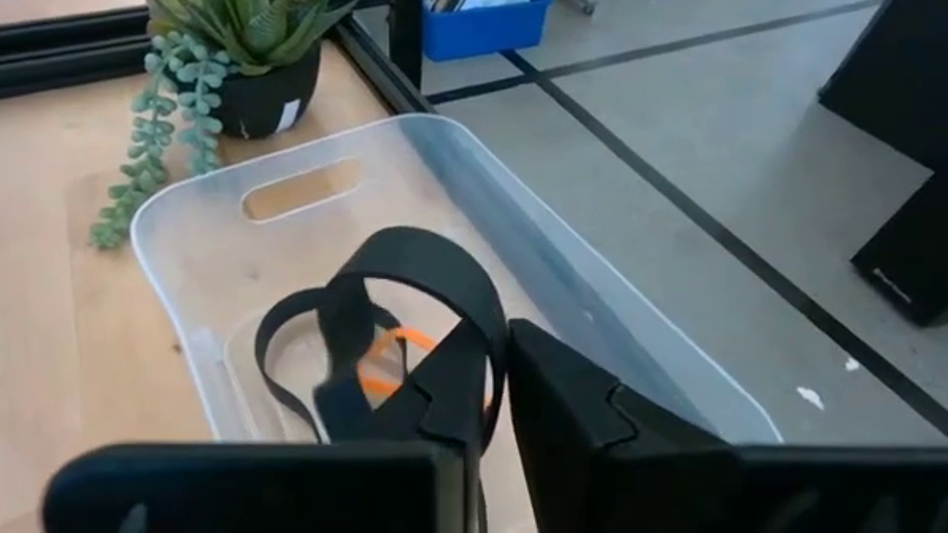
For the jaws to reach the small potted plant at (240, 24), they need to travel 12.0 centimeters to the left, 7.3 centimeters up and 20.3 centimeters forward.
